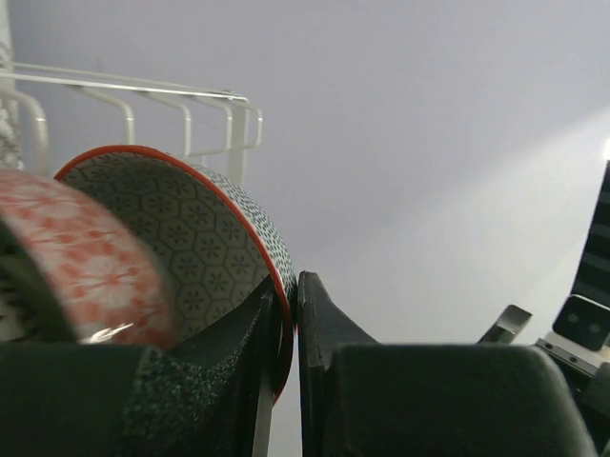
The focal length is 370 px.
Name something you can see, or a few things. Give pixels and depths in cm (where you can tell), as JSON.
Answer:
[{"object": "clear dish rack", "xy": [181, 100]}, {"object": "dark speckled bowl", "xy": [191, 238], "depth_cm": 16.6}, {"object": "orange-red patterned bowl", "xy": [86, 276], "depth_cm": 8.6}]

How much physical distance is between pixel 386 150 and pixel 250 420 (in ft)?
1.766

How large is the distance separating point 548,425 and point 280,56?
1.745ft

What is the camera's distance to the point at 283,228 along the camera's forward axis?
563 millimetres

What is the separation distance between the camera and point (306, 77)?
512 millimetres

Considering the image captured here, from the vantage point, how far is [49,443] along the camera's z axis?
2.9cm

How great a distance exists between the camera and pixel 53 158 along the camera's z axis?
0.443m

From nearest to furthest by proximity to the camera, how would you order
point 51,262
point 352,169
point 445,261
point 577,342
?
point 51,262 < point 577,342 < point 352,169 < point 445,261

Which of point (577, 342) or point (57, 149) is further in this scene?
point (57, 149)

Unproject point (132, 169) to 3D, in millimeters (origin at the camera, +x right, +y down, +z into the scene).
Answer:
(-67, -24, 142)

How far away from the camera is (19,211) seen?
85 mm

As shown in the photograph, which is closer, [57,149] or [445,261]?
[57,149]

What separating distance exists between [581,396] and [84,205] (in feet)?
1.210

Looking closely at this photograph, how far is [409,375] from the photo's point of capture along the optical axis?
3.3cm

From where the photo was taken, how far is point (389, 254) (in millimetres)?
624

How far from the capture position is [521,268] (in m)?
0.713

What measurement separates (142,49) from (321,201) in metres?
0.306

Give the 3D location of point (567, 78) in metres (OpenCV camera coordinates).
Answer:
(0.440, -0.264, 0.628)
